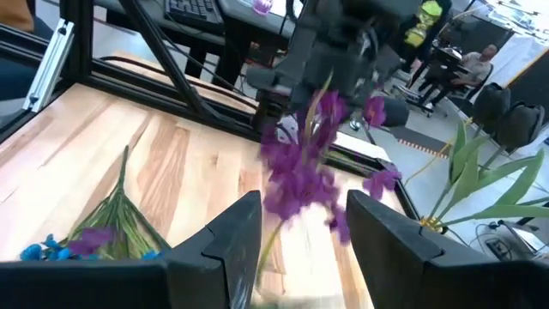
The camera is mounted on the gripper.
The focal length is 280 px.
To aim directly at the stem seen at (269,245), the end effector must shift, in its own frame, down.
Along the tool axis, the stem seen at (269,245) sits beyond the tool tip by 248 mm.
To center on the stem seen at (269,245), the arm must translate left.
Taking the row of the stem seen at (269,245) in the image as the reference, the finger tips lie above it.
